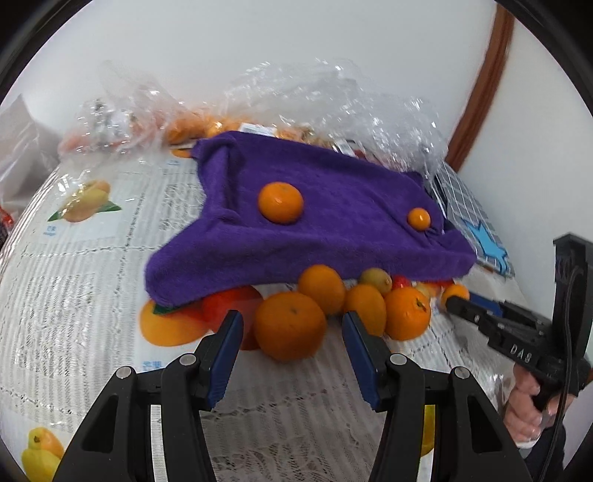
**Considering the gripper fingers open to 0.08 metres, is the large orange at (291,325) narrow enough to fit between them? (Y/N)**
Y.

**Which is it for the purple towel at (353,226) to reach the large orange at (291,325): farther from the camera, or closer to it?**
closer

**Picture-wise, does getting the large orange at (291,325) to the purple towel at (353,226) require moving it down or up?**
up

